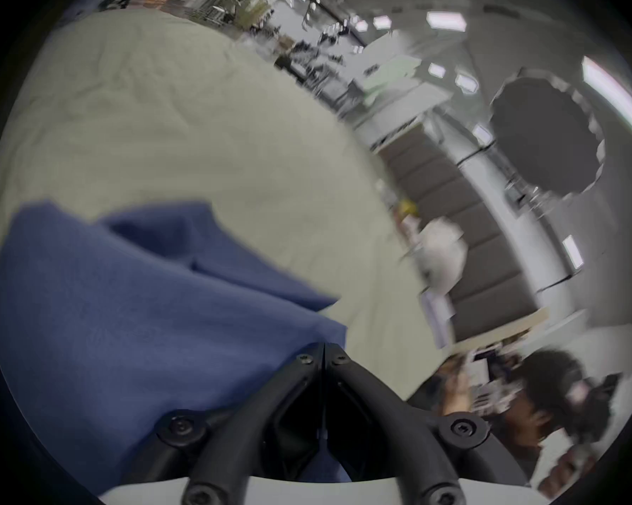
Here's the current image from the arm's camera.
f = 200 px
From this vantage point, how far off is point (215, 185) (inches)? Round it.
about 6 in
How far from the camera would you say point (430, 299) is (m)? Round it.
about 0.48 m
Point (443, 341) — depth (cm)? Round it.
about 44 cm
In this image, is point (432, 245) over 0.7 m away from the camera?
no
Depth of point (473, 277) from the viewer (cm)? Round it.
about 58 cm
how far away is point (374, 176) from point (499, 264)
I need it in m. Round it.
about 0.57 m
